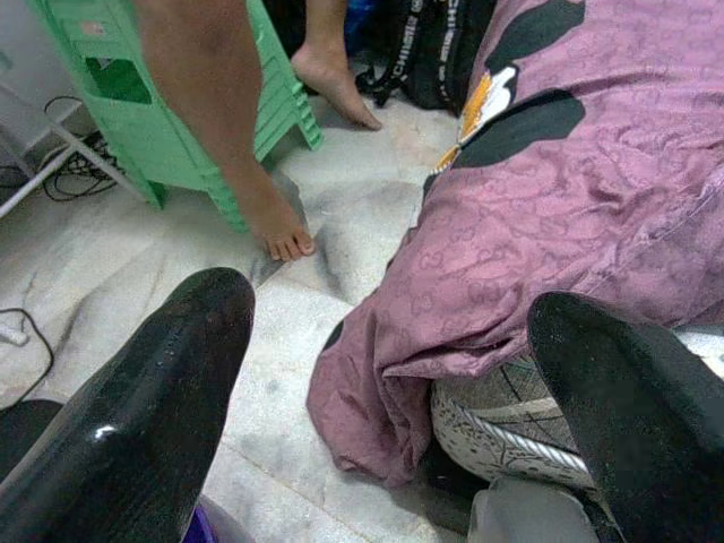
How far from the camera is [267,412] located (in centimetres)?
69.5

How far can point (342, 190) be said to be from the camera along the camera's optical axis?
944mm

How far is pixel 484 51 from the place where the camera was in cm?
51.4

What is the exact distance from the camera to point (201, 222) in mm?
966

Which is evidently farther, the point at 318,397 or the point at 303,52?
the point at 303,52

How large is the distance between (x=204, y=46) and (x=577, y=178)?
0.437m

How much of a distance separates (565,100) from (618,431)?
0.312 metres

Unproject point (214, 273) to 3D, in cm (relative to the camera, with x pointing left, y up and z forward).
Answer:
(3.1, -0.1, 9.4)

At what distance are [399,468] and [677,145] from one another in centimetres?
38.6

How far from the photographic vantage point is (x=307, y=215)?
3.024ft

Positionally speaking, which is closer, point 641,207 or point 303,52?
point 641,207

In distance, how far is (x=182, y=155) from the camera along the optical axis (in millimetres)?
824

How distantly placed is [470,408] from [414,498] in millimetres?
385

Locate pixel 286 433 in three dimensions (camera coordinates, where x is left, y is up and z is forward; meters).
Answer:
(0.114, -0.242, 0.670)

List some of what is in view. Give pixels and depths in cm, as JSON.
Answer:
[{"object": "black bag", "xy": [434, 58], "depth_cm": 97.2}]

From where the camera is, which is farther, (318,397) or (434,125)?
(434,125)

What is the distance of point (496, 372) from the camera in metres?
0.240

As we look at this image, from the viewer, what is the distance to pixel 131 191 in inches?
40.09
